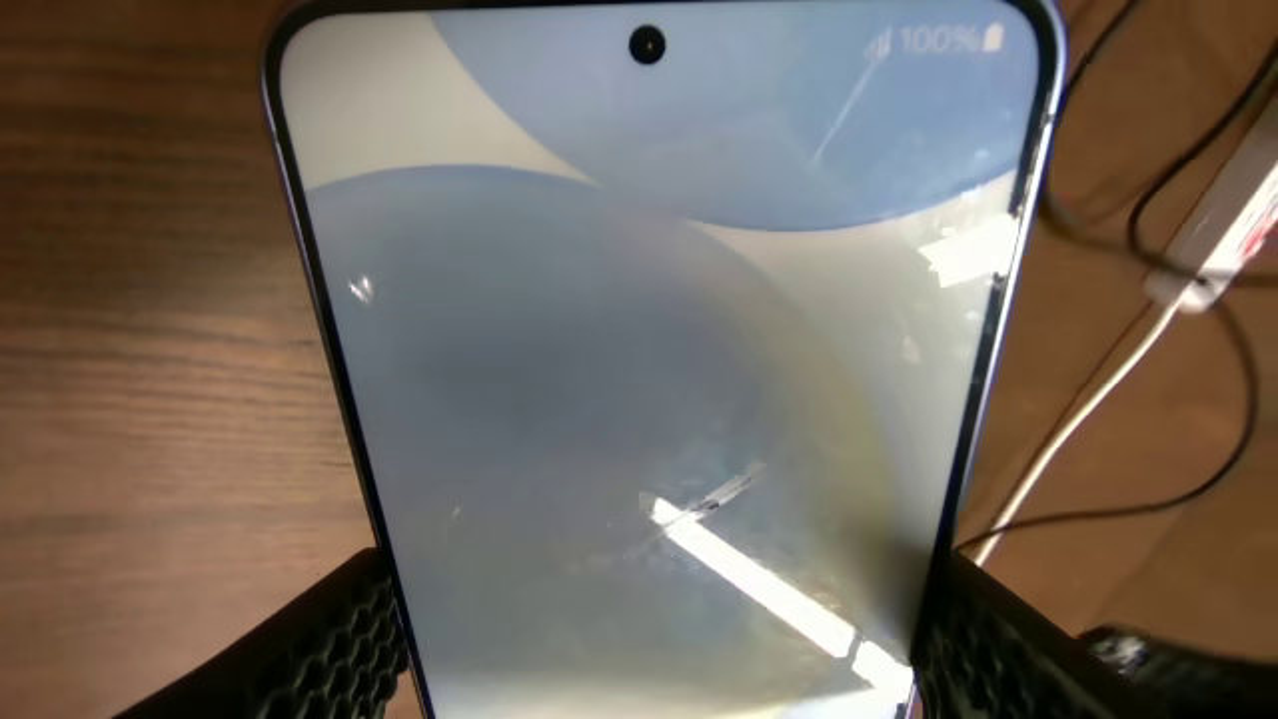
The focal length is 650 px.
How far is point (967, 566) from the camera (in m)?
0.086
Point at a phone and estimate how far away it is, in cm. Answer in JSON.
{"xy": [663, 208], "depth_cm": 6.7}
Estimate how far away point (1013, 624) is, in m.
0.071
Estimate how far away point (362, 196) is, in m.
0.067
